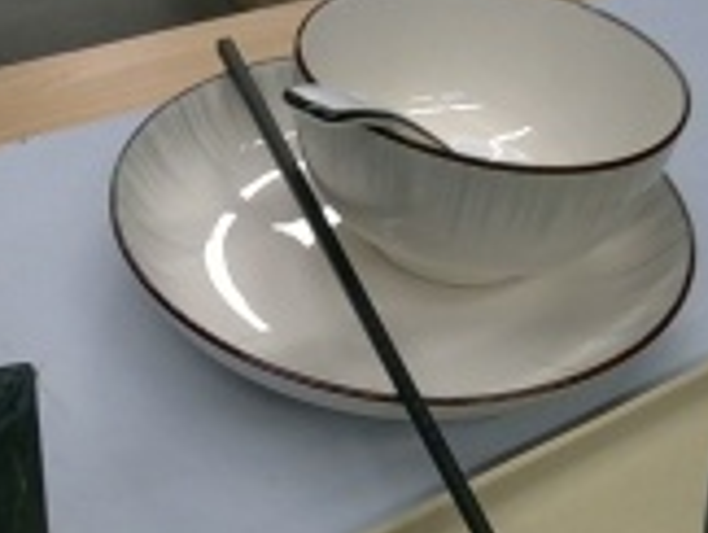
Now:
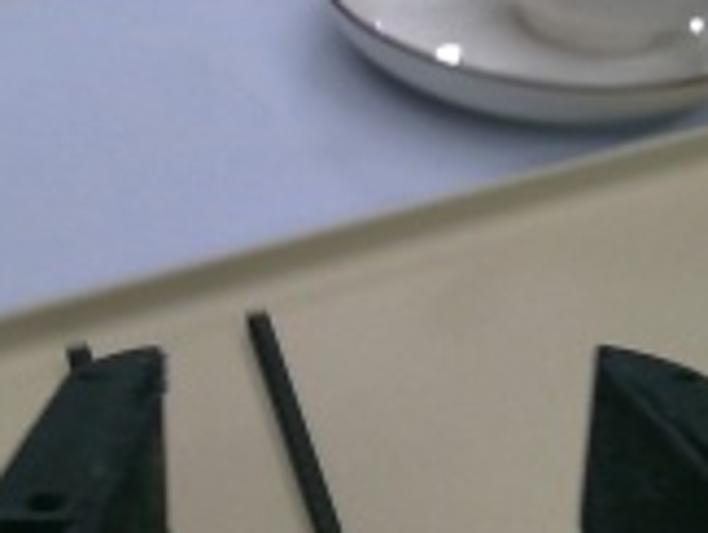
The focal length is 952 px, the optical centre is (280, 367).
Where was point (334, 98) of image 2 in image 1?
[145, 369]
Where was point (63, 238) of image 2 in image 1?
out of view
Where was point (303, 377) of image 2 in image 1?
out of view
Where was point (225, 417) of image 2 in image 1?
out of view
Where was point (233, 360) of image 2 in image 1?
out of view
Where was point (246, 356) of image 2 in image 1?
out of view
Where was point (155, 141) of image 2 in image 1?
out of view
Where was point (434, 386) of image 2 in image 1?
out of view
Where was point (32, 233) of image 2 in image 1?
out of view
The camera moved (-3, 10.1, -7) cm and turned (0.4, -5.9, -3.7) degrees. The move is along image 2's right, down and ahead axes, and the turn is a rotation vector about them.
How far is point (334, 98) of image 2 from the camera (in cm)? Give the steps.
Same point in image 1: (145, 369)
Lens distortion: small
Corrected for the turn = (145, 369) rotated by (-0.4, 5.9, 3.7) degrees = (244, 370)
Disparity in y = 370 − 98 = 272 px
Pixels from centre = 370 − 367 = 3 px
Depth = (focal length × move down − pixels from centre × move ahead) ÷ disparity = (952 × 10.1 − 3 × (-7)) ÷ 272 = (9615.2 − (-21)) ÷ 272 = 9636.2 ÷ 272 = 35.4 cm
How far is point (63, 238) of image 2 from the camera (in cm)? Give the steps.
Same point in image 1: out of view, so can't triangulate
Depth by eye ≈ 29.1 cm
